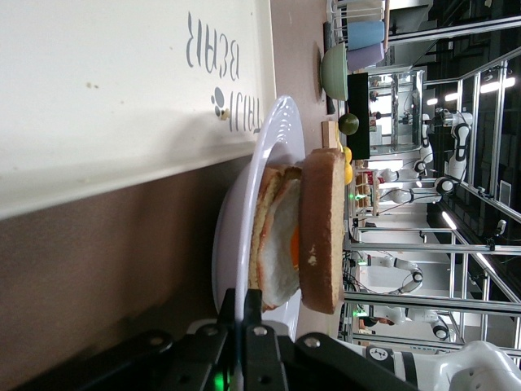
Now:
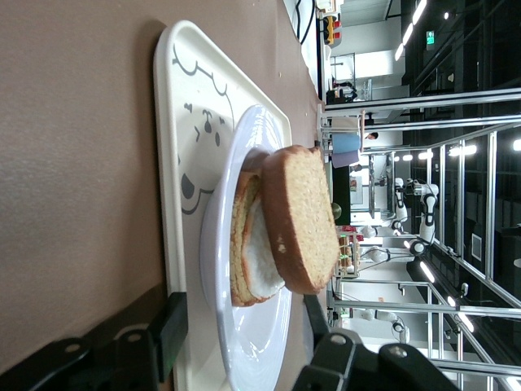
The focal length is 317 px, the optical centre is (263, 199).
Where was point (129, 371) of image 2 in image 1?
on the gripper
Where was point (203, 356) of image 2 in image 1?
out of view
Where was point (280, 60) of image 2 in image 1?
out of view
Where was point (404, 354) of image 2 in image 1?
on the gripper
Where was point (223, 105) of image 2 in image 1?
out of view
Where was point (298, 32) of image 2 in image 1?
out of view
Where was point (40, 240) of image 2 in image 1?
out of view
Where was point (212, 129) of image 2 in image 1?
out of view
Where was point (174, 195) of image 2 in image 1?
out of view
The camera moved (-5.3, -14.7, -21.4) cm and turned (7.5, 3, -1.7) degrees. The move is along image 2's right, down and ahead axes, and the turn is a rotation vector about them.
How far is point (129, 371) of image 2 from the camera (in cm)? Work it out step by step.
Match in image 1: it moves with the camera, so can't triangulate
Depth ≈ 8.9 cm
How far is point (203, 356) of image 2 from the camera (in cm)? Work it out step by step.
Match in image 1: out of view, so can't triangulate
Depth ≈ 21.0 cm
